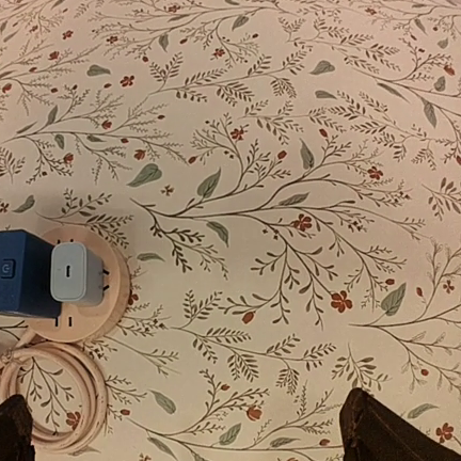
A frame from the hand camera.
<question>After img = np.flipud(img), which side of the white plug located at (x=77, y=270) is the blue cube-shaped power socket located at (x=5, y=275) on, left or right?</question>
<answer>left</answer>
<question>To approach the white plug located at (x=77, y=270) from the side away from the blue cube-shaped power socket located at (x=5, y=275), do I come in from the left or right, in the camera view?</question>
<answer>right</answer>
